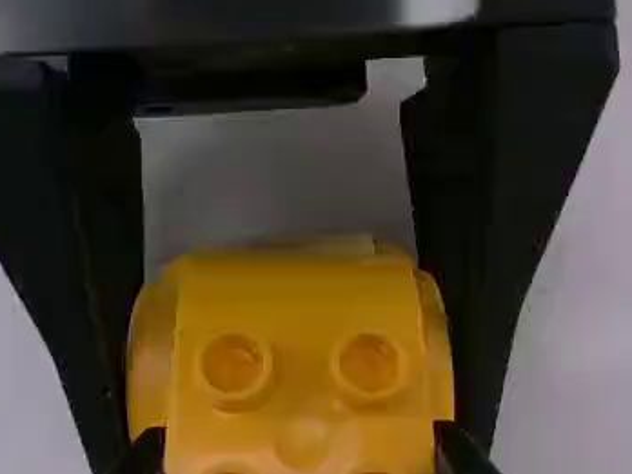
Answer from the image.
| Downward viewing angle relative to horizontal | 62° |
